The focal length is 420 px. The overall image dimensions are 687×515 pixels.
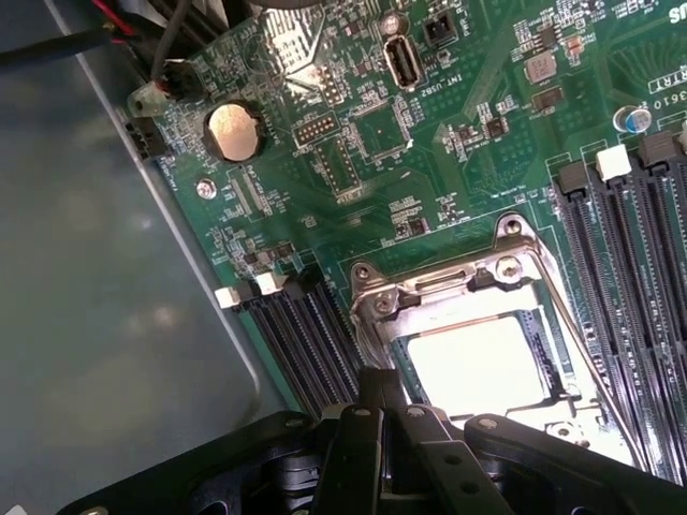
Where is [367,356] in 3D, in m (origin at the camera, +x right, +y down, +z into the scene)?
(0.010, 0.039, 0.173)

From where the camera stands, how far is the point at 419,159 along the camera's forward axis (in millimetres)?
140

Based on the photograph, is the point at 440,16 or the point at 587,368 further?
the point at 587,368

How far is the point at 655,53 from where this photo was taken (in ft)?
0.371

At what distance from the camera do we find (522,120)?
12.8 cm

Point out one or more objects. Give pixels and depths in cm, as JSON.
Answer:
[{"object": "cpu cover", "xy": [456, 287], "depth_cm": 14.8}, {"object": "thin metal rod", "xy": [586, 357], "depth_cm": 14.8}]

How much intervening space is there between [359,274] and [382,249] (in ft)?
0.047

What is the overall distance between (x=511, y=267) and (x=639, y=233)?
38mm

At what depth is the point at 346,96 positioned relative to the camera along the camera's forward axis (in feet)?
0.457

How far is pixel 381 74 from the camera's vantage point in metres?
0.134

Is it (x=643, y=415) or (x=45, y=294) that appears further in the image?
(x=643, y=415)

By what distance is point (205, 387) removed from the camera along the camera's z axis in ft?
0.532

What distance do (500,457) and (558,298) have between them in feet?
0.222

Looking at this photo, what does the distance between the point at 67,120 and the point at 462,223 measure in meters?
0.138

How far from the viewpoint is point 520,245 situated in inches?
5.46

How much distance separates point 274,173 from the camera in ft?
0.515

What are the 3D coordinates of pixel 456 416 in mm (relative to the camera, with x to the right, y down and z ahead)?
(45, 61, 166)
